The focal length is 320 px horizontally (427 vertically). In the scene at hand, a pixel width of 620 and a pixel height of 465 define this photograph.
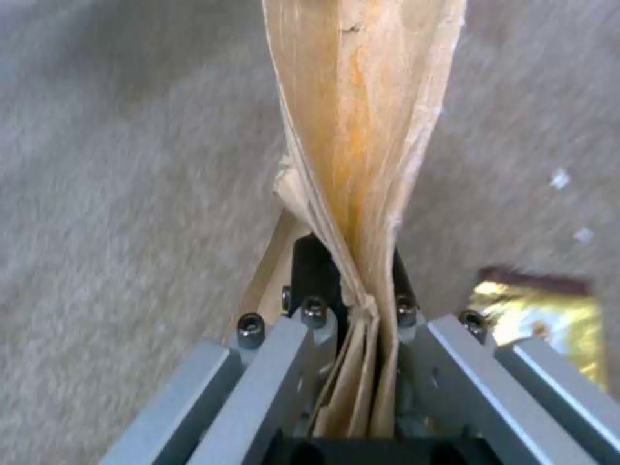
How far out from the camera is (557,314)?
143 mm

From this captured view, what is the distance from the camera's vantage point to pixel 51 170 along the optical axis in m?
0.26

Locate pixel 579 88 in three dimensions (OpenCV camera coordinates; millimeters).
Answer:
(197, -80, 229)

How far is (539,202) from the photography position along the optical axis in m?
0.19

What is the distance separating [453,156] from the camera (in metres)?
0.21

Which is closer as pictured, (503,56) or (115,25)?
(503,56)

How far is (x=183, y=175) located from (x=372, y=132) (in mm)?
163

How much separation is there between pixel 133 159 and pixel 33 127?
4.77 inches

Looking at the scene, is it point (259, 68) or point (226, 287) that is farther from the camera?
point (259, 68)

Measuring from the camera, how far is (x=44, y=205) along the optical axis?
240 mm

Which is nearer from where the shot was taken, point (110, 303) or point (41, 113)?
point (110, 303)

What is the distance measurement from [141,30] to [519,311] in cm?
39.8

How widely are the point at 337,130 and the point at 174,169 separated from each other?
6.15 inches

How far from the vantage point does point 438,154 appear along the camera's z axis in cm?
21.7

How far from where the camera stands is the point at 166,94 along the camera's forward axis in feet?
0.94

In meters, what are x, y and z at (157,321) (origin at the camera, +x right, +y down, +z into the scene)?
(-0.091, 0.039, 0.186)

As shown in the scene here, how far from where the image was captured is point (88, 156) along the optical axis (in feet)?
0.85
